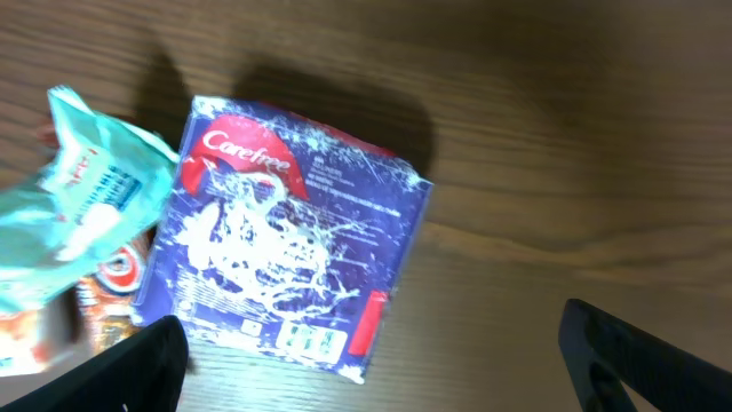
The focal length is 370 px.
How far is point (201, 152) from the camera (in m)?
0.17
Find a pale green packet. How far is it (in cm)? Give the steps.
Pixel: (89, 201)
Edge pixels: (31, 308), (120, 120)
Apparent size = √((120 − 31)² + (308 − 120)²) = 208 px
Physical size ≈ 10.8 cm
Distance from the camera = focal length × physical size / apparent size = 370 × 10.8 / 208 = 19.2 cm
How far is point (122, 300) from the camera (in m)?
0.21
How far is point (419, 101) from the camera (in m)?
0.23
